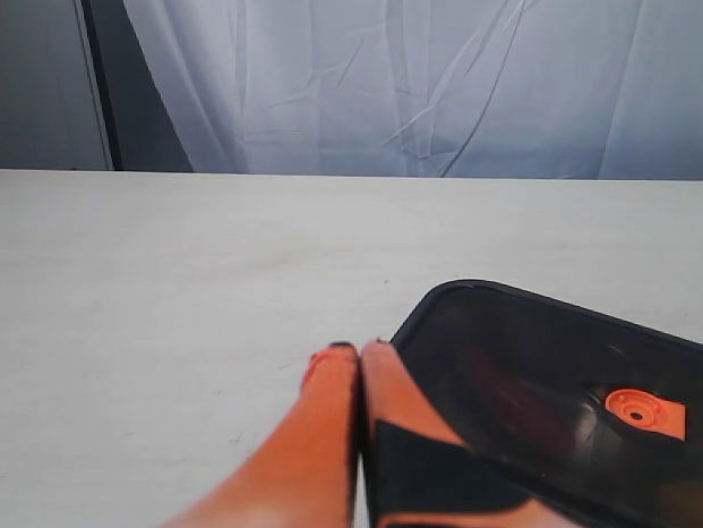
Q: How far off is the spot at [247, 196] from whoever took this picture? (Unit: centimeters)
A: The depth is 63.1 cm.
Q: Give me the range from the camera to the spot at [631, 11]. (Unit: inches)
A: 26.9 in or so.
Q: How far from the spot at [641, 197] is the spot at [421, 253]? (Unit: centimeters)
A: It's about 32.3 cm.
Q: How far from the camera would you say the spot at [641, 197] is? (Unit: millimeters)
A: It's 682 mm away.
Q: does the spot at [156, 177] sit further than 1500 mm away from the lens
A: no
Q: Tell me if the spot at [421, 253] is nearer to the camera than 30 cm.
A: no
